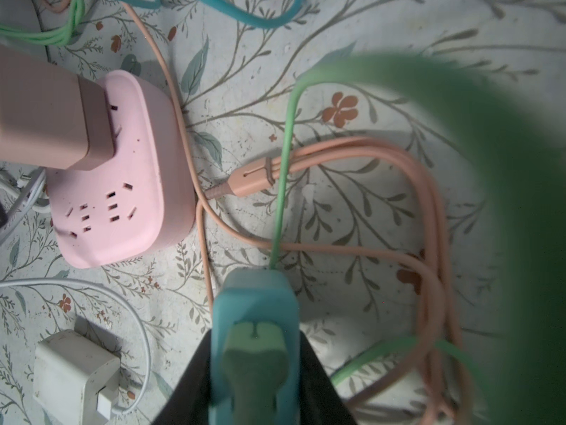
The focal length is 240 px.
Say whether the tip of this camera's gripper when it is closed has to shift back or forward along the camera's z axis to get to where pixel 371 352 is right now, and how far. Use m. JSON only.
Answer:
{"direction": "forward", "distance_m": 0.020}

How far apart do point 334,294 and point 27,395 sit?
31.2 centimetres

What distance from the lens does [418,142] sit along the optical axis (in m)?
0.107

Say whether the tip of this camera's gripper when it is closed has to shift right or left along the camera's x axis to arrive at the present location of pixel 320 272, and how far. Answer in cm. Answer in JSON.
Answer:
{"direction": "right", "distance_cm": 3.0}

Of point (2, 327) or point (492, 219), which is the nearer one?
point (492, 219)

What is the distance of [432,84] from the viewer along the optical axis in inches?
4.13

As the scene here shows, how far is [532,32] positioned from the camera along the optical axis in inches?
3.78

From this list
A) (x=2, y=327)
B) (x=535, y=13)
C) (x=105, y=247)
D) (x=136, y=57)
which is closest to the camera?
(x=535, y=13)

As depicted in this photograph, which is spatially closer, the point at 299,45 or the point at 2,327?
the point at 299,45

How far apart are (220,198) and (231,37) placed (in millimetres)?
86

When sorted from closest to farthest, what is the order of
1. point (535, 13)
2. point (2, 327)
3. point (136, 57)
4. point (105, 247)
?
point (535, 13)
point (105, 247)
point (136, 57)
point (2, 327)

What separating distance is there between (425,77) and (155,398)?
0.763 ft

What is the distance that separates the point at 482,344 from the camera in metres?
0.104

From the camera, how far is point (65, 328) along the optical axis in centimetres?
18.6

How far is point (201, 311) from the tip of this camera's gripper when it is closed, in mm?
63

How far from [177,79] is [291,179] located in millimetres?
97

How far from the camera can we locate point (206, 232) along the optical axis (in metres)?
0.140

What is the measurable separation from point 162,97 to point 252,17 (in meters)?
0.065

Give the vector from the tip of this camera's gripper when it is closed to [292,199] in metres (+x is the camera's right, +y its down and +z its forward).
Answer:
(0.016, -0.055, 0.029)

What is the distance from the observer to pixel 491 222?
3.99 inches

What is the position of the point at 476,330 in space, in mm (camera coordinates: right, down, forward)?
(75, 43, 104)

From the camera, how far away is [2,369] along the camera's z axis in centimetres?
22.0

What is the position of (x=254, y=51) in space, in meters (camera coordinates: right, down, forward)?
(-0.016, -0.082, 0.127)

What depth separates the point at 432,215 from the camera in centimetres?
10.0

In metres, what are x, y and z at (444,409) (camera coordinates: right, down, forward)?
(0.065, 0.075, 0.107)

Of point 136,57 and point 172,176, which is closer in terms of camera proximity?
point 172,176
